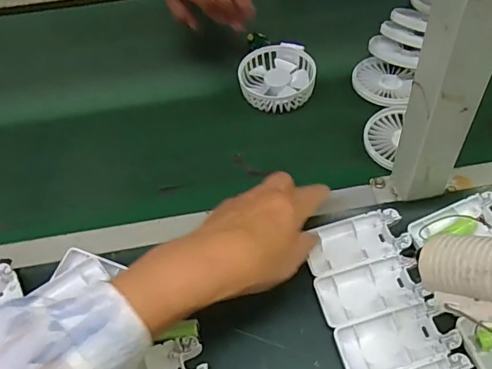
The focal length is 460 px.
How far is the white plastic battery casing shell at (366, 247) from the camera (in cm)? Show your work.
Endpoints: (308, 264), (409, 234)
Actual size ≈ 9.6 cm
Apparent size = sqrt((409 - 308)^2 + (264 - 234)^2) = 105 px
Depth = focal length * actual size / apparent size = 460 * 9.6 / 105 = 42.1 cm
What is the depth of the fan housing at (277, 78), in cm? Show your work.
Endpoints: (237, 75), (316, 75)
Actual size ≈ 9.7 cm
Apparent size = 316 - 237 = 79 px
Depth = focal length * actual size / apparent size = 460 * 9.7 / 79 = 56.5 cm
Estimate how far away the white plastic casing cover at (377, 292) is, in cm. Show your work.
Endpoints: (316, 295), (415, 264)
Actual size ≈ 9.0 cm
Apparent size = sqrt((415 - 316)^2 + (295 - 264)^2) = 104 px
Depth = focal length * actual size / apparent size = 460 * 9.0 / 104 = 39.8 cm
